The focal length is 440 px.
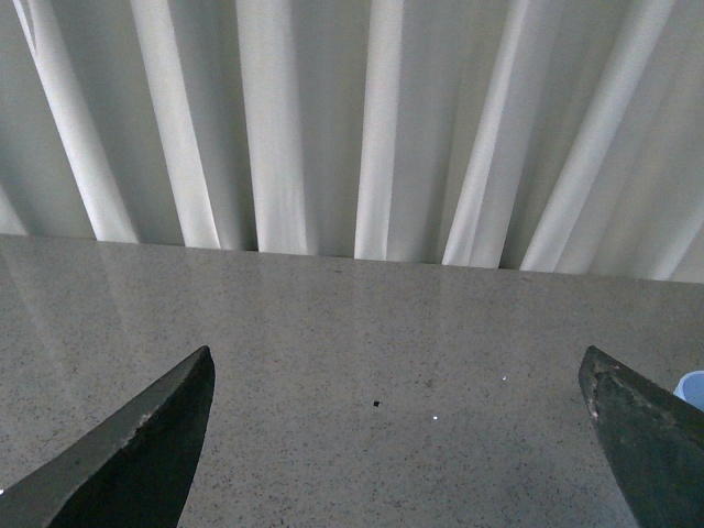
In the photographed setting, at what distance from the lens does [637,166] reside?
0.567 m

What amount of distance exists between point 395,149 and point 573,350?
32.8 cm

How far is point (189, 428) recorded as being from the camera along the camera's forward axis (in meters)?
0.086

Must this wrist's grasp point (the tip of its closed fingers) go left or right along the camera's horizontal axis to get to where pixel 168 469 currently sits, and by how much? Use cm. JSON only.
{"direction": "left", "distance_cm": 4.2}

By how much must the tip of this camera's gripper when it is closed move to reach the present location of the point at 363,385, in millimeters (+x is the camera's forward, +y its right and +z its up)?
(355, 3, -98)

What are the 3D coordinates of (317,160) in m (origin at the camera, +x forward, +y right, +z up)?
(0.604, -0.047, 0.152)

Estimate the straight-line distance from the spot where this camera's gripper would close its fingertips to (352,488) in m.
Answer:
0.302

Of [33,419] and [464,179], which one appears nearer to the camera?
[33,419]

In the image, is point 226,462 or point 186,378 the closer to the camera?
point 186,378

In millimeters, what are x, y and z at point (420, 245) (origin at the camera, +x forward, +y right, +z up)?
(669, 105, 37)

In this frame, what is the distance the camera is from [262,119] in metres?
0.559

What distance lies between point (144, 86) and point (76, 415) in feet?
1.351

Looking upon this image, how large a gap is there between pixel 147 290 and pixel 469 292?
440 millimetres

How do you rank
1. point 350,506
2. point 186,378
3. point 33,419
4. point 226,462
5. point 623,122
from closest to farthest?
point 186,378 → point 350,506 → point 226,462 → point 33,419 → point 623,122

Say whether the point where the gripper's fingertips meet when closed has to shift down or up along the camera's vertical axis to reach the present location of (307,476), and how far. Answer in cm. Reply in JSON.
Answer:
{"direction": "down", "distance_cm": 15.2}

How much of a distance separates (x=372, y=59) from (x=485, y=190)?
218mm

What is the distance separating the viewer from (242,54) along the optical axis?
1.720 ft

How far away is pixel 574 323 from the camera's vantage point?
1.813 feet

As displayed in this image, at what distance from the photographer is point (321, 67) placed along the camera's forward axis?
53.9cm

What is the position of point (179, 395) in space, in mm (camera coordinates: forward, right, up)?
(81, -32, -23)

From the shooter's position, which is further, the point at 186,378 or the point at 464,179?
the point at 464,179

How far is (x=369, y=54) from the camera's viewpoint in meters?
0.515

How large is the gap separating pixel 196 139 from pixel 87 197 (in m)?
0.222

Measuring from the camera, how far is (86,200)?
66.4cm

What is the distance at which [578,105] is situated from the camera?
21.19 inches

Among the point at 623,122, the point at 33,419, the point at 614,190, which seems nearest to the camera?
the point at 33,419

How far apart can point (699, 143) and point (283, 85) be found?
0.515 m
